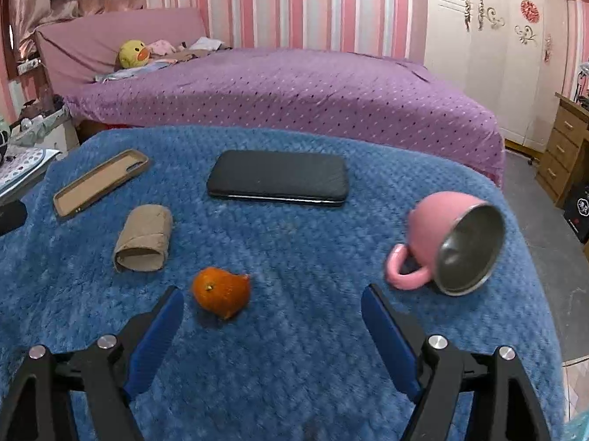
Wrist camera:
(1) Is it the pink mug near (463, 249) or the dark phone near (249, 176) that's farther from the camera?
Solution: dark phone
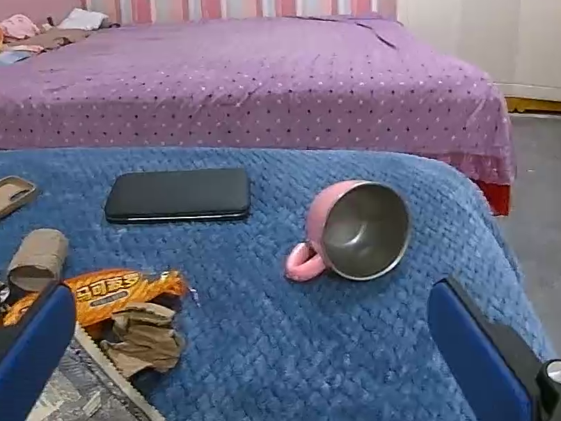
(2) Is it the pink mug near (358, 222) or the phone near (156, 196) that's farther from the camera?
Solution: phone
